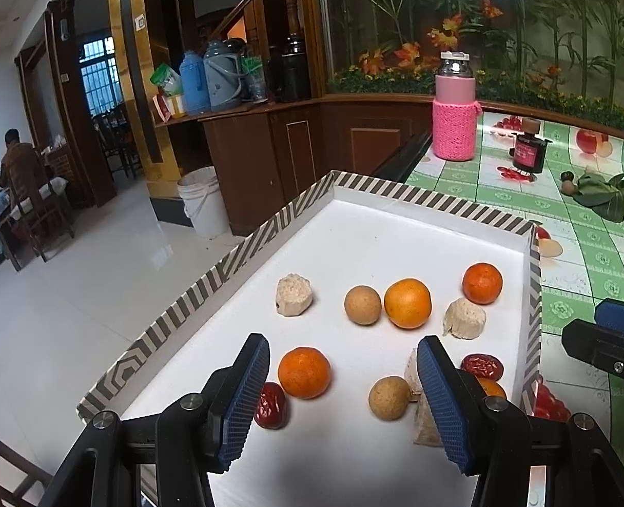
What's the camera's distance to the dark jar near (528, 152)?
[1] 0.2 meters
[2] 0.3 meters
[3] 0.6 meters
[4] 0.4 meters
[4] 0.4 meters

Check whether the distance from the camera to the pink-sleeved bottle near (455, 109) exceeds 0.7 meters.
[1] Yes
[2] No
[2] No

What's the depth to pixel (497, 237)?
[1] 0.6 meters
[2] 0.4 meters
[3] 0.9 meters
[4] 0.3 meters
[4] 0.3 meters

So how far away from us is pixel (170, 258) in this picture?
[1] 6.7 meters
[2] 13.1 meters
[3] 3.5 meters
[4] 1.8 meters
[4] 1.8 meters

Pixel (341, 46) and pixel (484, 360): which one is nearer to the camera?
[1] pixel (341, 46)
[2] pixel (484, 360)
[2] pixel (484, 360)

